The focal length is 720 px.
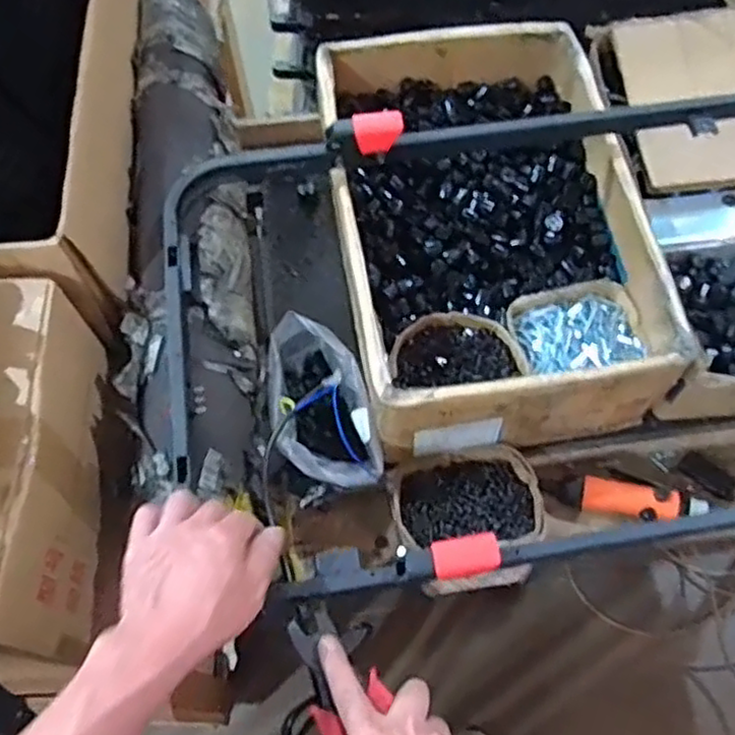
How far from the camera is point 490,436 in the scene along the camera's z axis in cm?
83.4

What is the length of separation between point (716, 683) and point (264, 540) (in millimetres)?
1242

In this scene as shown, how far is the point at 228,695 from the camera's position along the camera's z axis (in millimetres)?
1288

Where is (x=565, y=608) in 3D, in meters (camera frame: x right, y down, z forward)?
(0.390, 0.475, 1.378)

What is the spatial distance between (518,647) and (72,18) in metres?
1.248

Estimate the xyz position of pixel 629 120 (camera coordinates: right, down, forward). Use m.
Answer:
(0.316, -0.296, 0.858)

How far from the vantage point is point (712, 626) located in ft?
4.477

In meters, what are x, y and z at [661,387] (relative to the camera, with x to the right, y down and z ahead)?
(0.334, 0.023, 0.800)

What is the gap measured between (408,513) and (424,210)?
40.1 centimetres

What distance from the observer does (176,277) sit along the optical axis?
2.462 ft

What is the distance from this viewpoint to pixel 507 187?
0.963m

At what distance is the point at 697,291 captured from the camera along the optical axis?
2.986 feet

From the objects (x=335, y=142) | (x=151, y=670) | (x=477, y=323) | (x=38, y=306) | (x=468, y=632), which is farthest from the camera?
(x=468, y=632)

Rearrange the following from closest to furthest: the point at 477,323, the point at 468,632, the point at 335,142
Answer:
the point at 335,142, the point at 477,323, the point at 468,632

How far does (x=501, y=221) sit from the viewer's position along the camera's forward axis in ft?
3.111

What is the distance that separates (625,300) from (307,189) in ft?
1.582

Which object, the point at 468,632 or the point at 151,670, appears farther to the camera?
the point at 468,632

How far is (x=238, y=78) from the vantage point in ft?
4.869

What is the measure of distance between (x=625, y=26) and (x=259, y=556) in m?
0.913

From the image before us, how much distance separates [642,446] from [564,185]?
362mm

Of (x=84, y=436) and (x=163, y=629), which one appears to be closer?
(x=163, y=629)

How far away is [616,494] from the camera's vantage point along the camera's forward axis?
85.9cm

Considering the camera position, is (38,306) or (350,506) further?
(350,506)
